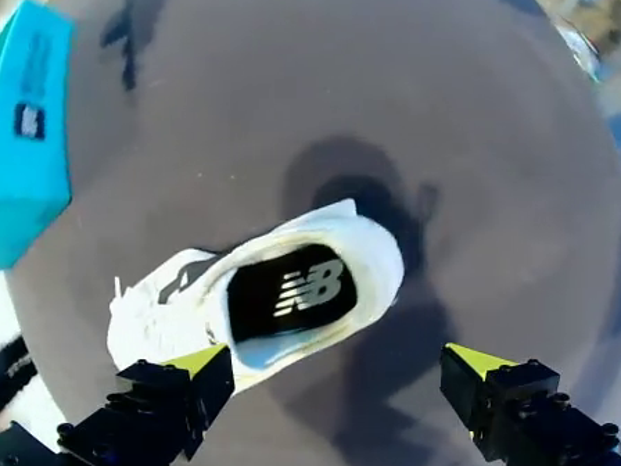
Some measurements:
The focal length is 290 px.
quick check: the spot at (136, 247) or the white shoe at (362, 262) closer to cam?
the white shoe at (362, 262)
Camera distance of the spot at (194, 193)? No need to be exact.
approximately 26 centimeters
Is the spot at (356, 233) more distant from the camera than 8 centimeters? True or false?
true
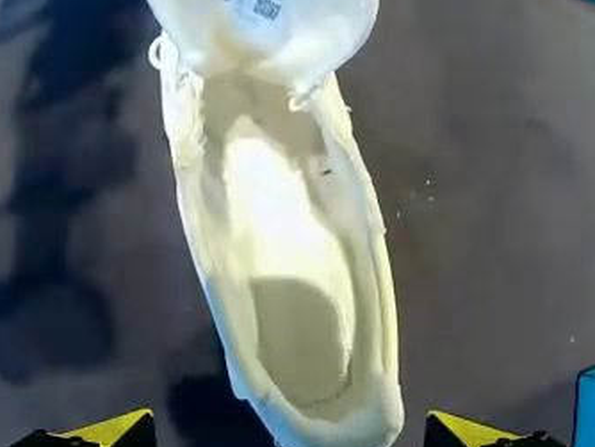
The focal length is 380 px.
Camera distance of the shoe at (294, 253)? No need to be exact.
approximately 21 centimeters
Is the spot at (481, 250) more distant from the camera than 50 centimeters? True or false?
false
